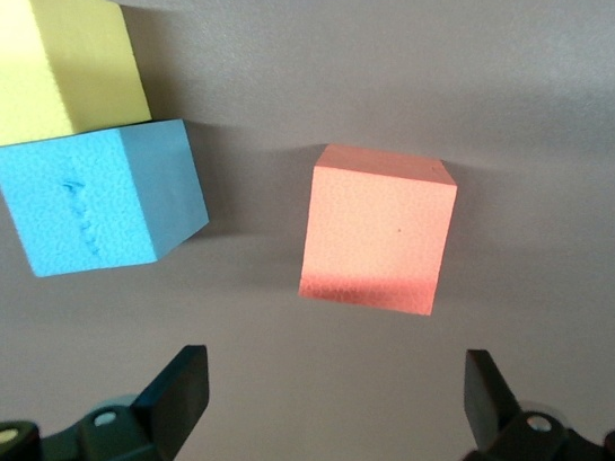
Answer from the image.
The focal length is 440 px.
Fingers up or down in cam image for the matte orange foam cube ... up
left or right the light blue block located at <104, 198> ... left
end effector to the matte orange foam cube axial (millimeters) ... 23
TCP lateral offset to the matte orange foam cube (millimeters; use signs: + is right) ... 17
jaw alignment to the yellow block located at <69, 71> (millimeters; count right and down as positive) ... (-112, -116)
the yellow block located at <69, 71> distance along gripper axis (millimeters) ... 25
